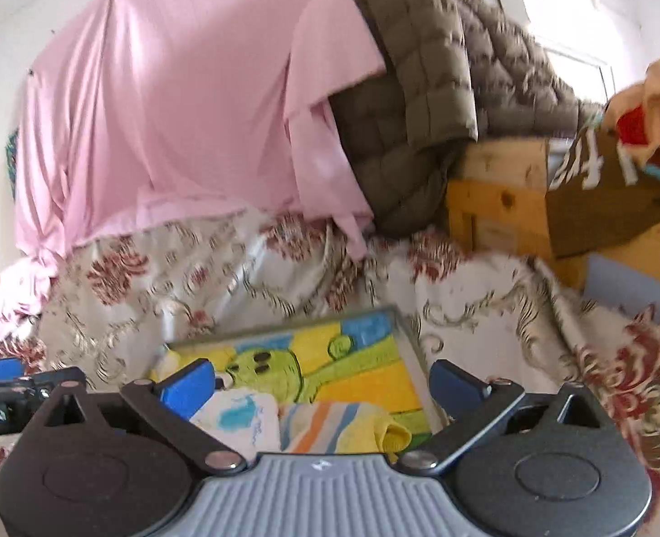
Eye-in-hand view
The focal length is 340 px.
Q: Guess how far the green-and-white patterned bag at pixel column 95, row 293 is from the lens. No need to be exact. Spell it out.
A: Not in view.
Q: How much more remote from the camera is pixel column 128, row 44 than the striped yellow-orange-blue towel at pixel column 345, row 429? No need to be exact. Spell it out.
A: Fifty centimetres.
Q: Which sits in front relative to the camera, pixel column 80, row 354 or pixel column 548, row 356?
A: Pixel column 548, row 356.
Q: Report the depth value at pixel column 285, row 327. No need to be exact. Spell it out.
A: Forty-eight centimetres.
